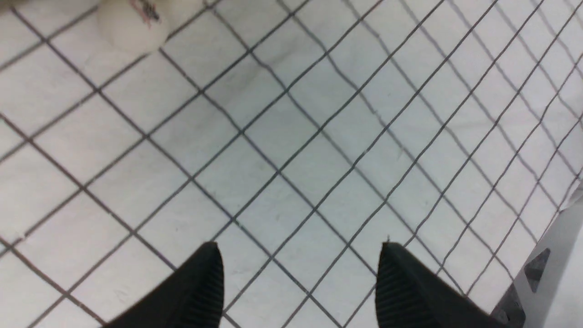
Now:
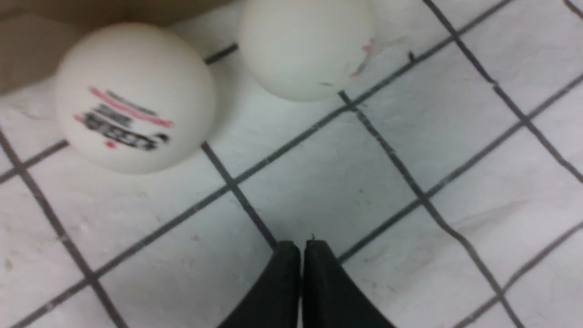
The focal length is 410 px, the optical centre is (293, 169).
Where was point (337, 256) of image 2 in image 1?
on the gripper
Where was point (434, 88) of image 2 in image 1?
[245, 21]
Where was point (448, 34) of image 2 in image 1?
out of view
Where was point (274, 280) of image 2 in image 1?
on the gripper
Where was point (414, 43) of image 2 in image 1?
out of view
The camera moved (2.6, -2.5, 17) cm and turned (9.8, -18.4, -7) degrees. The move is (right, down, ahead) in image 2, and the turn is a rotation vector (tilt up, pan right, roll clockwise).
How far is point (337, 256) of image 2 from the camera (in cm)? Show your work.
Same point in image 1: it moves with the camera, so can't triangulate
Depth by eye: about 12.8 cm
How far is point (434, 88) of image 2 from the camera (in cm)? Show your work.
Same point in image 1: (245, 21)
Lens distortion: small
Without the rotation = (245, 21) rotated by (-9.8, 18.4, 7) degrees = (391, 98)
Disparity in x = 391 - 434 = -43 px
Pixels from centre = 391 - 293 = 98 px
Depth = (focal length * move right - pixels from centre * move ahead) / disparity = (410 * 2.6 - 98 * 17) / (-43) = (1066 - 1666) / (-43) = -600 / (-43) = 14.0 cm
